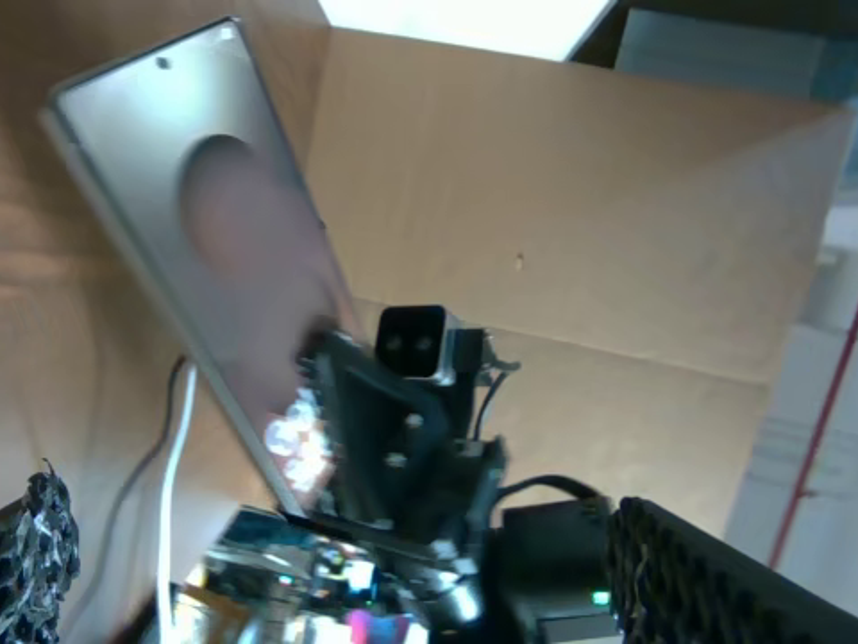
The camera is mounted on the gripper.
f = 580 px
Gripper needs to face the phone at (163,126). What's the shift across and up/down?
=> Lining the jaws up with the phone requires a translation of 5.5 centimetres left and 5.0 centimetres up.
Report the distance the phone lies ahead of the fingertips along the gripper's heading.
=> Along the gripper's pointing direction, the phone lies ahead of the fingertips by 10.4 centimetres.
